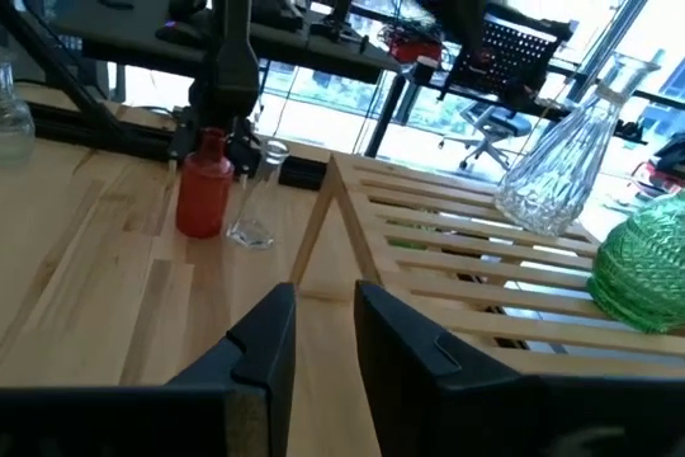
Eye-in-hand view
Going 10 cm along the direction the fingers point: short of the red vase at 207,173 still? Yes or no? yes
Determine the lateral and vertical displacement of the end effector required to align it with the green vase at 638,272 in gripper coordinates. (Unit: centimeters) 21.1 cm right, 6.0 cm down
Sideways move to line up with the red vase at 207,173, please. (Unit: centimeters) 10.1 cm left
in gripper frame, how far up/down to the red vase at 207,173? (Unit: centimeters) 4.8 cm down
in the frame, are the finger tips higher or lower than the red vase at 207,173 lower
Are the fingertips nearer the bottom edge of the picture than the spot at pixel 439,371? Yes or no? no
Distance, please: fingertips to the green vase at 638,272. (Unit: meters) 0.258 m
